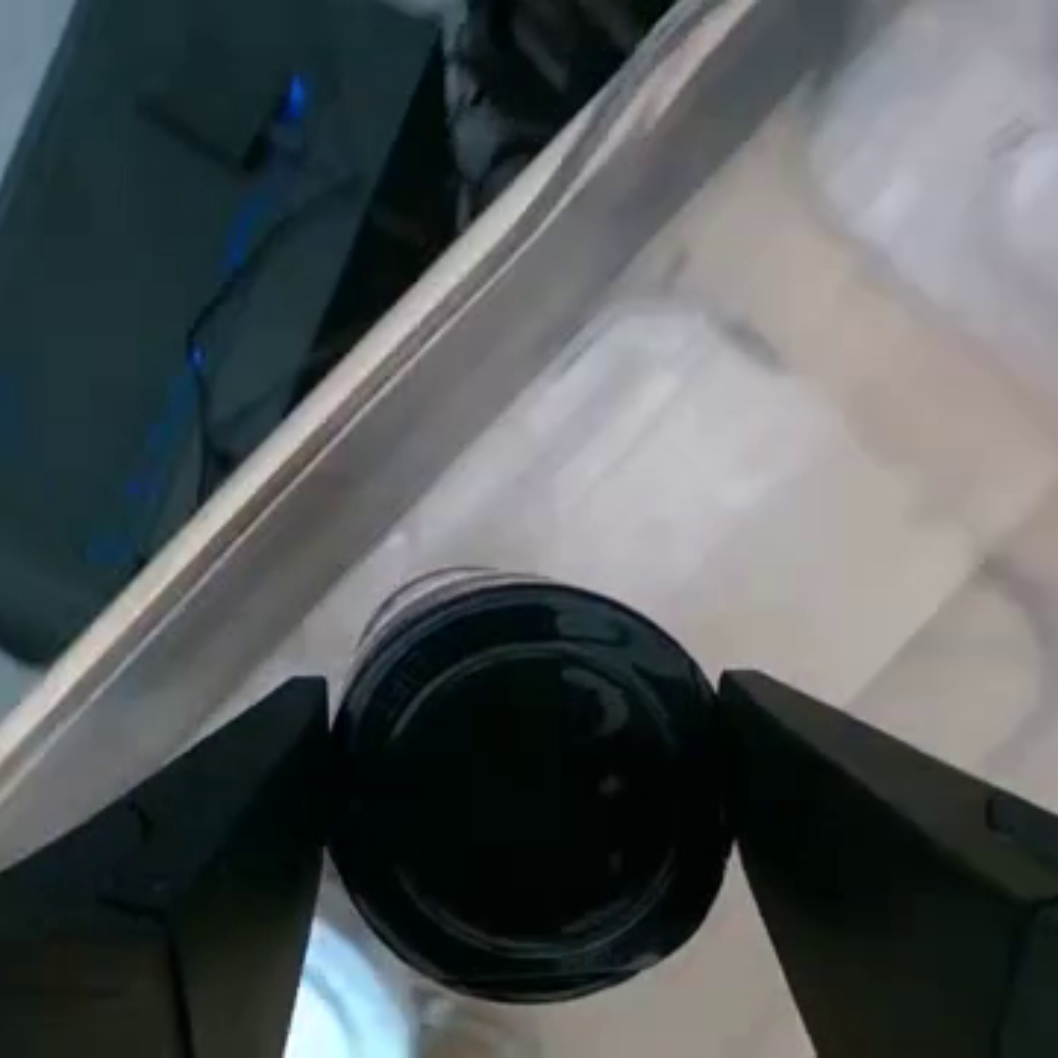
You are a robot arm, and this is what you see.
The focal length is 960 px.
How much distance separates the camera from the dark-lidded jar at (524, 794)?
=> around 9.9 cm
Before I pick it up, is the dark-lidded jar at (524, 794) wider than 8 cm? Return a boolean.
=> false
